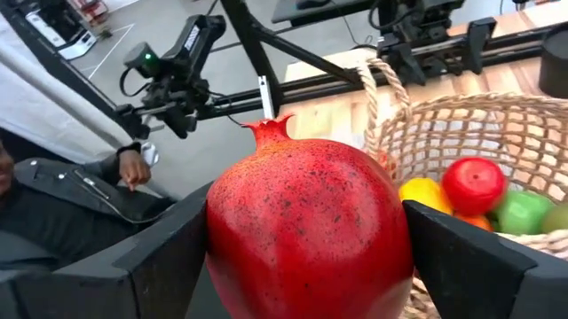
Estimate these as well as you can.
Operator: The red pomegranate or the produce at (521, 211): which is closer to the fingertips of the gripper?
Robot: red pomegranate
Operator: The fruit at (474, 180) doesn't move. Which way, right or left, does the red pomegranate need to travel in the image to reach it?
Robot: right
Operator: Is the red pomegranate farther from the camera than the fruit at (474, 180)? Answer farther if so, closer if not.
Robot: closer
